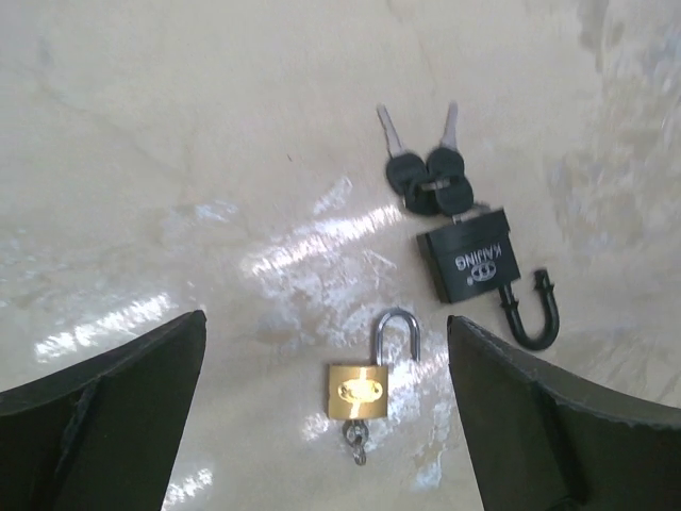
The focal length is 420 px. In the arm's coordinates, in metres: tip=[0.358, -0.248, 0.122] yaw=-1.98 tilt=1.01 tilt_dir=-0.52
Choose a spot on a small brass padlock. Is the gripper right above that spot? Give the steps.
Small brass padlock: at (358, 388)
Spot straight below the gripper: (302, 326)
Gap right in the picture ≈ 0.032 m
Gap up in the picture ≈ -0.036 m
Picture right, in the arm's axes = (cos(yaw), sin(yaw)) = (cos(-1.98), sin(-1.98)) = (-0.398, -0.917)
Picture up, in the arm's axes = (-sin(yaw), cos(yaw)) = (0.917, -0.398)
Move = gap right × picture right + gap up × picture up = 0.032 × (-0.398, -0.917) + (-0.036) × (0.917, -0.398) = (-0.046, -0.015) m
New position = tip + move = (0.358, -0.248) + (-0.046, -0.015) = (0.312, -0.263) m
Length of the move = √((-0.046)² + (-0.015)²) = 0.048 m
Lined up (within 0.02 m)? 0.048 ≥ 0.02, so no
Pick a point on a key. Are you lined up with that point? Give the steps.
Key: at (405, 167)
Spot straight below the gripper: (302, 326)
Gap right in the picture ≈ 0.065 m
Gap up in the picture ≈ 0.101 m
Picture right, in the arm's axes = (cos(yaw), sin(yaw)) = (cos(-1.98), sin(-1.98)) = (-0.398, -0.917)
Picture up, in the arm's axes = (-sin(yaw), cos(yaw)) = (0.917, -0.398)
Move = gap right × picture right + gap up × picture up = 0.065 × (-0.398, -0.917) + 0.101 × (0.917, -0.398) = (0.067, -0.100) m
New position = tip + move = (0.358, -0.248) + (0.067, -0.100) = (0.425, -0.348) m
Length of the move = √(0.067² + (-0.100)²) = 0.120 m
Lined up (within 0.02 m)? 0.120 ≥ 0.02, so no
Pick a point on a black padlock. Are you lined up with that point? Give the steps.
Black padlock: at (469, 256)
Spot straight below the gripper: (302, 326)
Gap right in the picture ≈ 0.099 m
Gap up in the picture ≈ 0.042 m
Picture right, in the arm's axes = (cos(yaw), sin(yaw)) = (cos(-1.98), sin(-1.98)) = (-0.398, -0.917)
Picture up, in the arm's axes = (-sin(yaw), cos(yaw)) = (0.917, -0.398)
Move = gap right × picture right + gap up × picture up = 0.099 × (-0.398, -0.917) + 0.042 × (0.917, -0.398) = (-0.001, -0.107) m
New position = tip + move = (0.358, -0.248) + (-0.001, -0.107) = (0.357, -0.355) m
Length of the move = √((-0.001)² + (-0.107)²) = 0.107 m
Lined up (within 0.02 m)? 0.107 ≥ 0.02, so no
